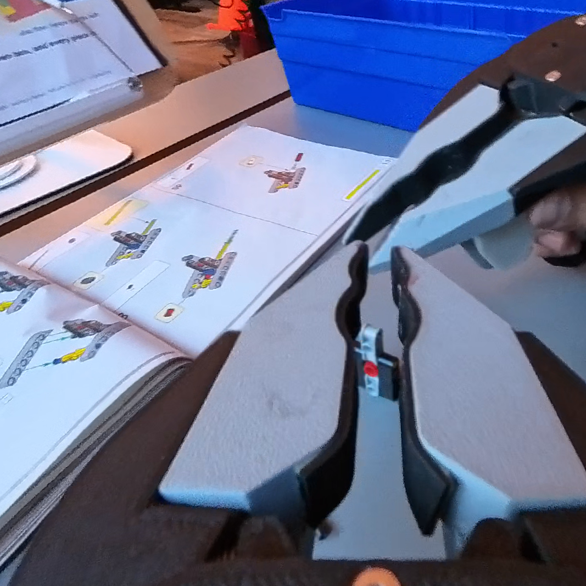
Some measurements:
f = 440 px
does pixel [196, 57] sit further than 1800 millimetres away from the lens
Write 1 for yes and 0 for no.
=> 1
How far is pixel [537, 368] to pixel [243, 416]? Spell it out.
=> Fifty-five millimetres.
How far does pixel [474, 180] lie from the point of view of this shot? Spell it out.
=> One hundred sixty-five millimetres.
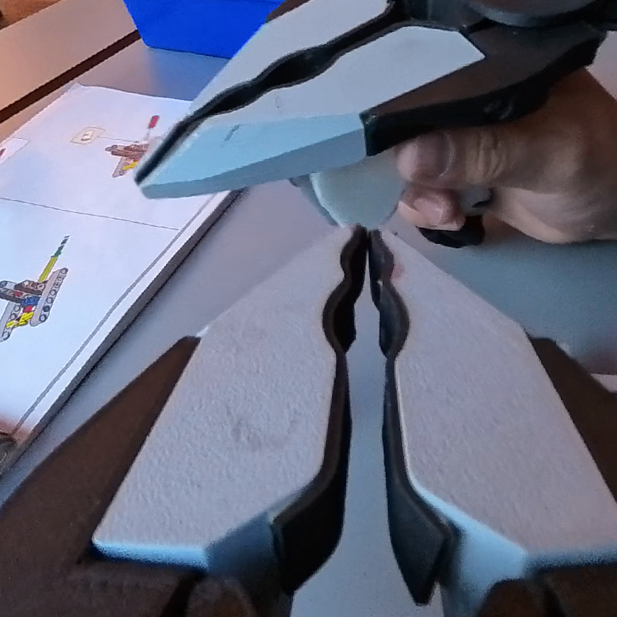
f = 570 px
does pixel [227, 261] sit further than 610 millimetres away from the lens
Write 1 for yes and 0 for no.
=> 0
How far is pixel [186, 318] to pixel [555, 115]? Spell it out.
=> One hundred eighty-two millimetres.
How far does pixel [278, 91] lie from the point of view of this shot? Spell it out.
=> One hundred fifty-nine millimetres.
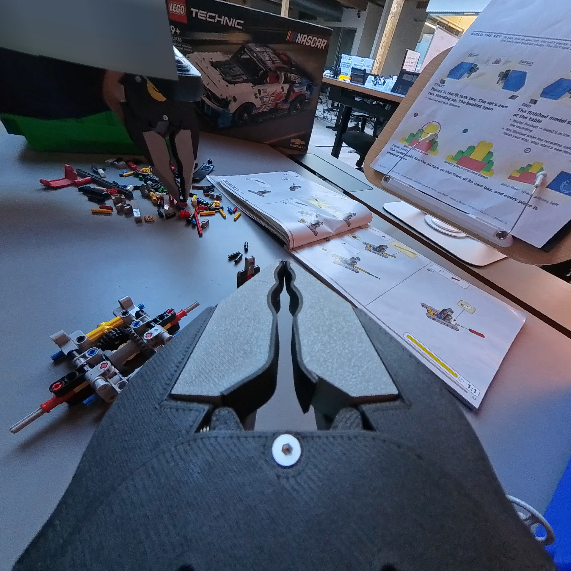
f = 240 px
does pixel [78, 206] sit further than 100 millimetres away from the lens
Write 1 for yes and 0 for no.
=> 1
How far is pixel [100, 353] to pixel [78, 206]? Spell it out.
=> Two hundred seventy-five millimetres.
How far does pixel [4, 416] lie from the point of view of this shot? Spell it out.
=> One hundred fifty-four millimetres.
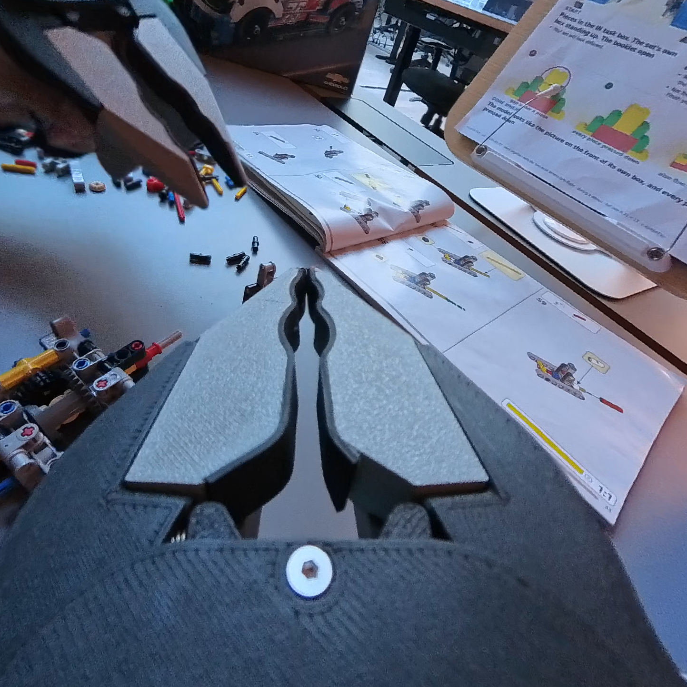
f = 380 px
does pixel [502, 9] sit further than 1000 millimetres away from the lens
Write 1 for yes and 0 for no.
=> 1
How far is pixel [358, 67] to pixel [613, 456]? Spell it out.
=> Seven hundred ten millimetres.
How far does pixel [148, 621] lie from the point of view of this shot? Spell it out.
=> Forty-seven millimetres.
